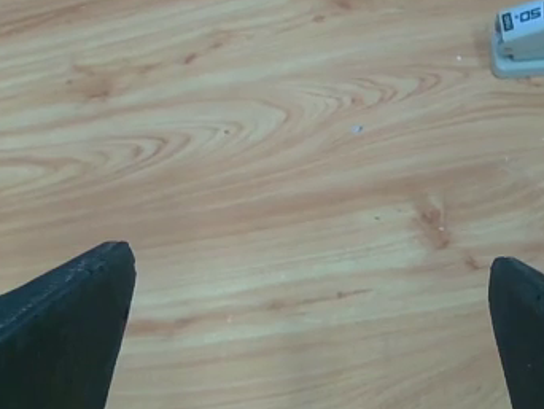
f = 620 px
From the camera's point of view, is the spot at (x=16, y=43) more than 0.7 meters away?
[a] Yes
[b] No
[b]
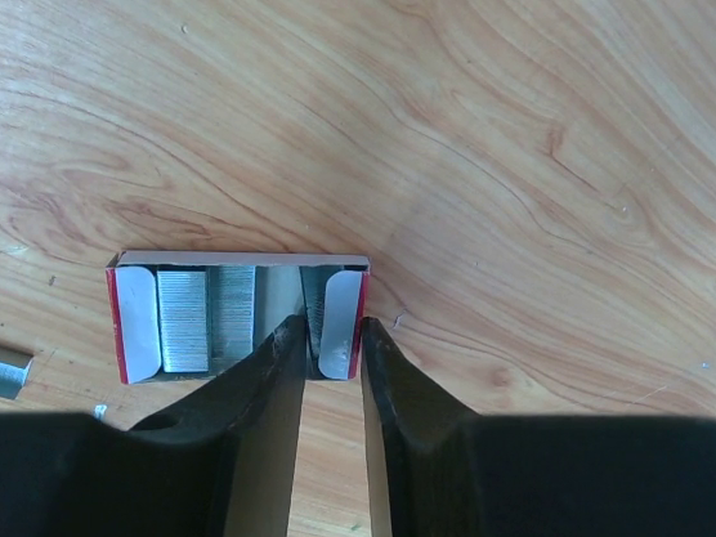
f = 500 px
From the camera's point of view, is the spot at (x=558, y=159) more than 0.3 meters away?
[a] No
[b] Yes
[a]
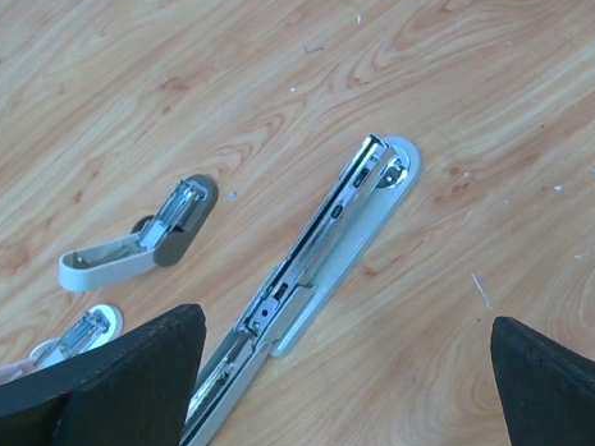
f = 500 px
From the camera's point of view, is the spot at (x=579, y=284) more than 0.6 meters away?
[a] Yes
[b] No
[b]
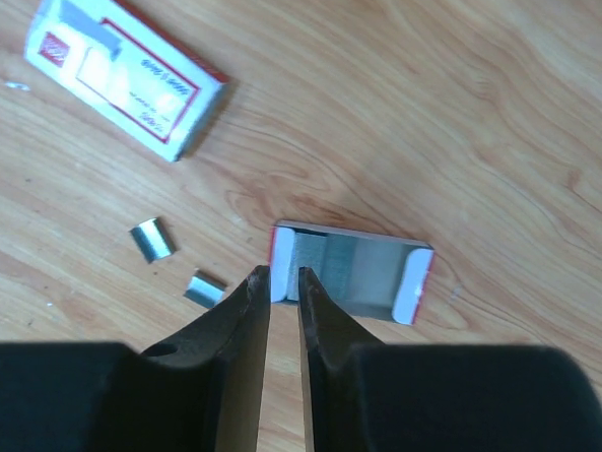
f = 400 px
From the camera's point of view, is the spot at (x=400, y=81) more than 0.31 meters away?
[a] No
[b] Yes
[a]
